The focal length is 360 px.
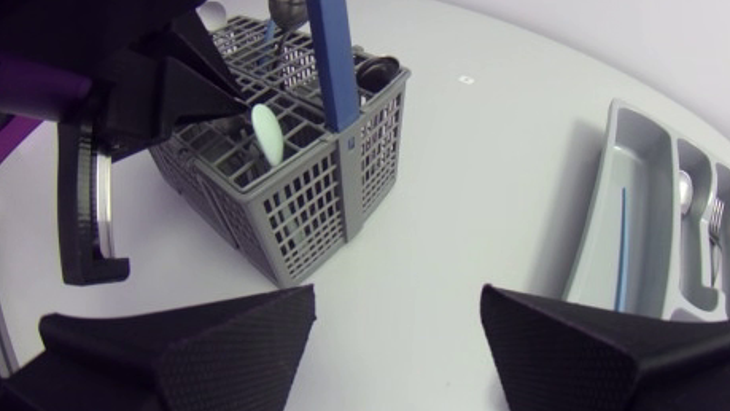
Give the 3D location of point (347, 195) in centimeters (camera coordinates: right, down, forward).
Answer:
(-1.2, -0.7, 24.3)

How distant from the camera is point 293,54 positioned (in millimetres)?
267

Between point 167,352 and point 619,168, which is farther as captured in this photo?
point 619,168

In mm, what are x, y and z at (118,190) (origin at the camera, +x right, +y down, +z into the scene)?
(-279, -16, 338)

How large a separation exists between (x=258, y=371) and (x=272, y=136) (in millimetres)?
121

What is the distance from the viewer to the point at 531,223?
30.1cm

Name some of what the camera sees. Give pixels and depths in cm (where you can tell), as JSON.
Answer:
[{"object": "blue arched handle", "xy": [325, 19], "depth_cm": 15.0}, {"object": "green spoon", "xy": [271, 136], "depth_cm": 17.0}, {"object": "grey drawer organizer", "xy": [627, 171], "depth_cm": 33.8}, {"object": "fork", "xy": [716, 217]}]

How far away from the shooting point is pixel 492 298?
3.92 inches

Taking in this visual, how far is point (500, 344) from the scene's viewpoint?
0.092 metres

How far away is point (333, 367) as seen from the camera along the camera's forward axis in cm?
23.2

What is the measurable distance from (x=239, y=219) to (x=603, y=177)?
0.288 metres

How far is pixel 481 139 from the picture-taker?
372 mm

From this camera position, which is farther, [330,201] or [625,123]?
[625,123]

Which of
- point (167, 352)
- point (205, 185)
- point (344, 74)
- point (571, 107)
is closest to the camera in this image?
point (167, 352)

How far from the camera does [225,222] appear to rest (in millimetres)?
241

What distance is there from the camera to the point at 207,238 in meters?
0.299

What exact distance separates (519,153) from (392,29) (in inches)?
12.76

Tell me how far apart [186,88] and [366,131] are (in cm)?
12.3
